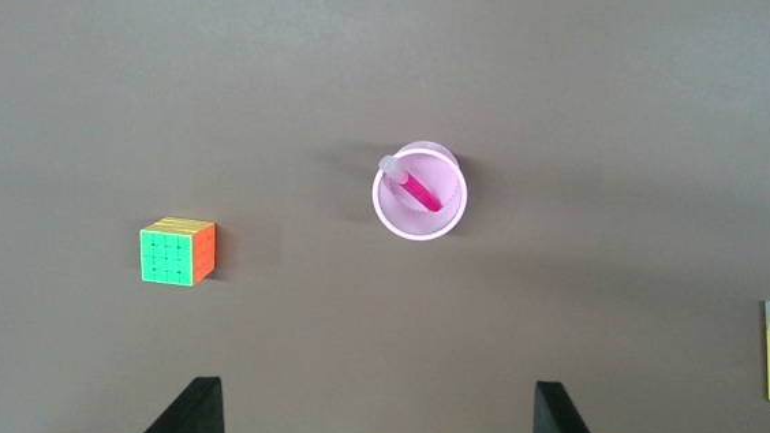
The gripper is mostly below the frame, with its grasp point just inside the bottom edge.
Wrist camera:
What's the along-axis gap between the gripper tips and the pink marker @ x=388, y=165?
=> Something like 0.333 meters.
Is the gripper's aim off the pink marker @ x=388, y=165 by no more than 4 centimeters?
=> Nope
